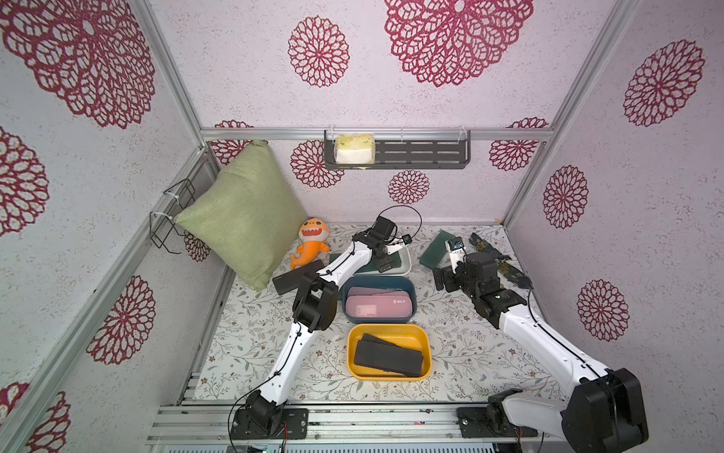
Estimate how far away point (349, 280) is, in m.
0.741
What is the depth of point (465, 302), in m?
1.000
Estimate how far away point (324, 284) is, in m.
0.670
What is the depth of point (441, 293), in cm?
101.9
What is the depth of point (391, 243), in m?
0.930
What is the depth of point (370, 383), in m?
0.828
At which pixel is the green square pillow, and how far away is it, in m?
(246, 210), 0.593 m
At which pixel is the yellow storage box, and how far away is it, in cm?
(376, 352), 83.4 cm
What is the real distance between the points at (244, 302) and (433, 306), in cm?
66.8
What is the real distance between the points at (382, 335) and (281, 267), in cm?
47.3
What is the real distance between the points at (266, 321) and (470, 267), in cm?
67.7
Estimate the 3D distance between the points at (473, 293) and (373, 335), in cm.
37.1
